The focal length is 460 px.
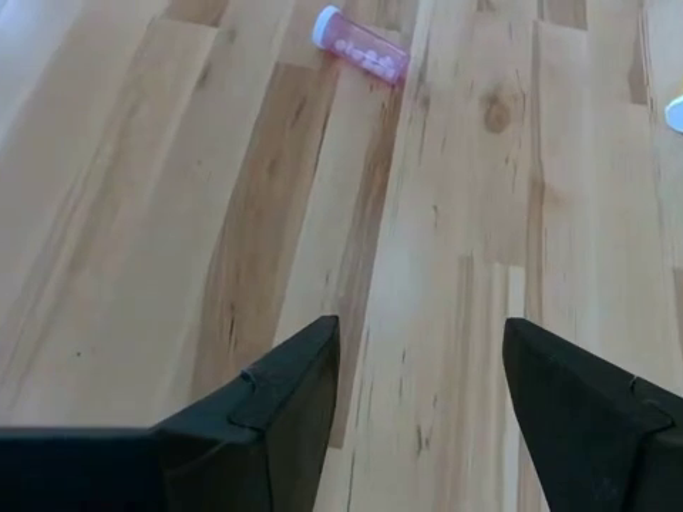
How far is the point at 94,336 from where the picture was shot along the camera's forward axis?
24.4 centimetres

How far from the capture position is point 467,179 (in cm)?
28.5

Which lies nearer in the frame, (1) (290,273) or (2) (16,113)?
(1) (290,273)

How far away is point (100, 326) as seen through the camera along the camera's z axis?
246 millimetres

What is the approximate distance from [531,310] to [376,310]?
89 mm

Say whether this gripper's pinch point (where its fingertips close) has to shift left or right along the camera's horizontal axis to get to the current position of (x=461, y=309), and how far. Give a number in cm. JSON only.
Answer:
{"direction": "right", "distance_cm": 4.6}

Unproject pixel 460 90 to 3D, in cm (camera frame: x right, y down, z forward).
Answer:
(8.2, -11.4, 31.2)

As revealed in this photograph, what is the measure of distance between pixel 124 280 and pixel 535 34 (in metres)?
0.327

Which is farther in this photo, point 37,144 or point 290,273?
point 37,144

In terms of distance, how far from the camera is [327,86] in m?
0.309

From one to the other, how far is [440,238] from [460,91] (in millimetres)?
114

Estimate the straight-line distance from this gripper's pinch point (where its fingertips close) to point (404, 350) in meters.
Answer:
0.140

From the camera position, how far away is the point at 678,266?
0.873ft

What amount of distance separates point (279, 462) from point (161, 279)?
0.214m

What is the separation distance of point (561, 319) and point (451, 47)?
0.207 metres

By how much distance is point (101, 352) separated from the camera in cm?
24.1

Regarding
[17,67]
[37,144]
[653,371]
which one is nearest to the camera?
[653,371]

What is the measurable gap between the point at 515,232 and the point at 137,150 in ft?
0.760

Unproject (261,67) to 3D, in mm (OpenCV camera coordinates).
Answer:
(-52, -125, 313)

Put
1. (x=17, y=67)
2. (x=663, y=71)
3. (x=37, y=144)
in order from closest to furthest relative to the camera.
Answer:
1. (x=37, y=144)
2. (x=17, y=67)
3. (x=663, y=71)

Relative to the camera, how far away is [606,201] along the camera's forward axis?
0.926 feet

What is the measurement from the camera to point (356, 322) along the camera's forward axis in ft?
0.818

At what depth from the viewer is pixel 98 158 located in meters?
0.283

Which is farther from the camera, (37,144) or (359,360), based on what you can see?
(37,144)

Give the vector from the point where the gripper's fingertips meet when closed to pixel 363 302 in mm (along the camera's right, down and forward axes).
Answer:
(-9, 5, 146)

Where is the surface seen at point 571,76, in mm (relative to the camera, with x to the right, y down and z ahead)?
(168, -132, 321)

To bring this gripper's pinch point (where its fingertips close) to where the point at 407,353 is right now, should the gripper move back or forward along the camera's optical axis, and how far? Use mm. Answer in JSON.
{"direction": "forward", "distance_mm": 136}
